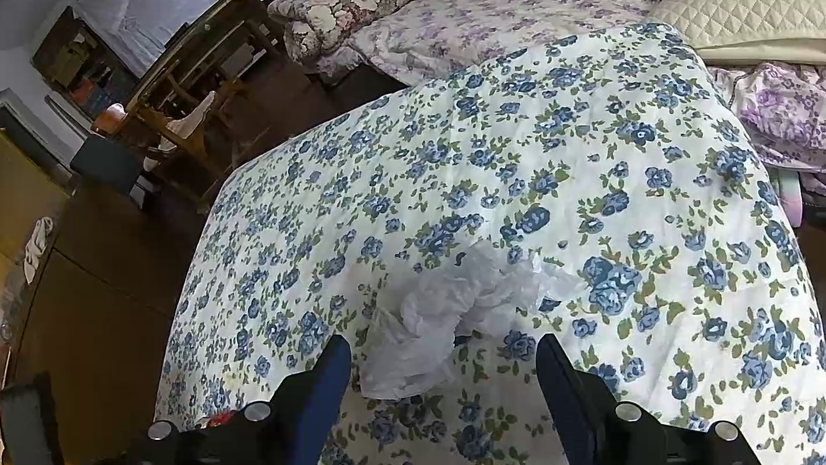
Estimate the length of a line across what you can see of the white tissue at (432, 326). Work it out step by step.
Real size ≈ 10.5 cm
Edges: (362, 362), (555, 265)
Size in the image = sqrt((555 - 362)^2 + (362 - 265)^2) = 216 px
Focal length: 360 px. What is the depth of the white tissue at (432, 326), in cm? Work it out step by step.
Distance from the camera = focal length * real size / size in the image = 360 * 10.5 / 216 = 17.5 cm
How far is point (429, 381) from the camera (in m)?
0.156
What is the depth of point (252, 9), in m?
1.323
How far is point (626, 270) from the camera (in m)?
0.142
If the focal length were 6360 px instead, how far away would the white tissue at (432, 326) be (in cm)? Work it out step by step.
Distance from the camera = focal length * real size / size in the image = 6360 * 10.5 / 216 = 309.2 cm
